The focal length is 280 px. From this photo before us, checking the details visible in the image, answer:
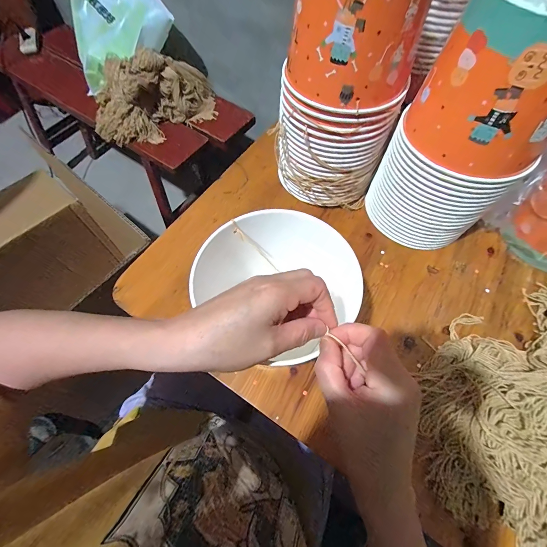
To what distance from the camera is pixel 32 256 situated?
0.797 meters

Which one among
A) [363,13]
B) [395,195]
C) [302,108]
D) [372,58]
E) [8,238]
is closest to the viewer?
[363,13]

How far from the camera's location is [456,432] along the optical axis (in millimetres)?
310

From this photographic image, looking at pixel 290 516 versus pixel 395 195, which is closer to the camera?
pixel 290 516

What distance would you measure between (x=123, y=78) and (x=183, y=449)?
84.7cm

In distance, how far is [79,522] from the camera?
0.613 feet

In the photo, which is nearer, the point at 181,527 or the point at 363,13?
the point at 181,527

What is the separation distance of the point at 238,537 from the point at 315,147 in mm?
435

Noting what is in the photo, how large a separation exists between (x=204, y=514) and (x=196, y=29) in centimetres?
116.4

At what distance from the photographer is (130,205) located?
5.285ft

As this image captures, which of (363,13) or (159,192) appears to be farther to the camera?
(159,192)

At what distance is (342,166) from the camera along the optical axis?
40.1 centimetres

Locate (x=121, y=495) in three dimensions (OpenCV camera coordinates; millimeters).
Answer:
(-119, 173, 219)

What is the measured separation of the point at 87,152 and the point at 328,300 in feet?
5.342

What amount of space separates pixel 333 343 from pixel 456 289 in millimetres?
289

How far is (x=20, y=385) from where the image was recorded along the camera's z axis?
21.6 centimetres

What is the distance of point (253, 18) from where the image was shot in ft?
2.631

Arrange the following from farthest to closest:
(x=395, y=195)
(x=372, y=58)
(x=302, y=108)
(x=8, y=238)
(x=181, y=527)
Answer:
1. (x=8, y=238)
2. (x=395, y=195)
3. (x=302, y=108)
4. (x=372, y=58)
5. (x=181, y=527)

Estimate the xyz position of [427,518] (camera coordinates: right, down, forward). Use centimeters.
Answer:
(16.3, 25.9, 29.6)

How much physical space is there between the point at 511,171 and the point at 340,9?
24.4 cm

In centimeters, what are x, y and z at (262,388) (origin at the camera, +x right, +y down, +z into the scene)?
(-1.4, 14.5, 35.3)

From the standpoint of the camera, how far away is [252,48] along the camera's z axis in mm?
839

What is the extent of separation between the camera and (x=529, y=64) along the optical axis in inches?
8.98
